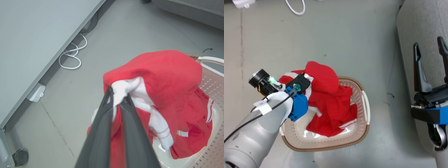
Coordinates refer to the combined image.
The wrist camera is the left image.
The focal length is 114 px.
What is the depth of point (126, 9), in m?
0.60
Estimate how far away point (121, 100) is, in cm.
8.0
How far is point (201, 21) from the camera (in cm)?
38.7
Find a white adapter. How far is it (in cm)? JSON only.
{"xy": [36, 93], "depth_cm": 55.7}
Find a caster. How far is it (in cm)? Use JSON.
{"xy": [20, 157], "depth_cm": 45.6}
